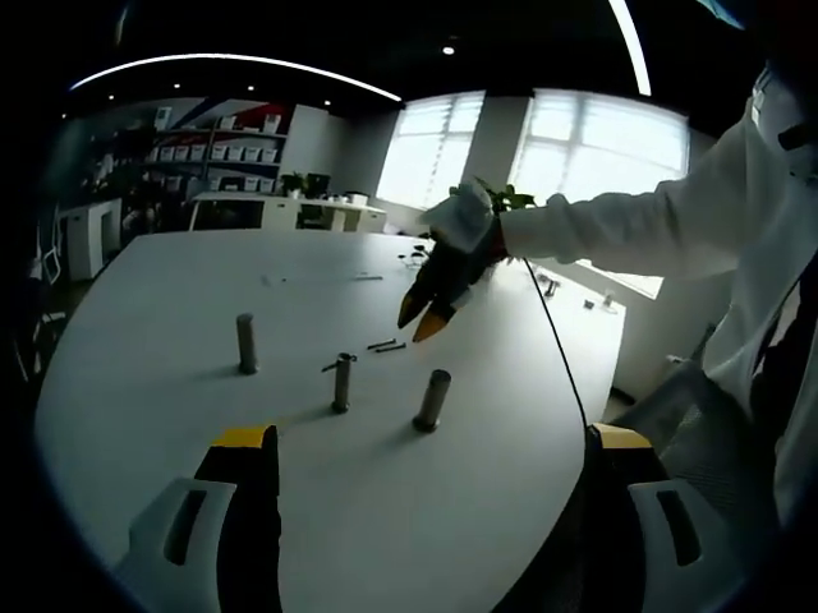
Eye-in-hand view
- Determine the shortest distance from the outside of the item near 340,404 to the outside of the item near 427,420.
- 6.6 cm
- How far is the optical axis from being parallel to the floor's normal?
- 68 degrees
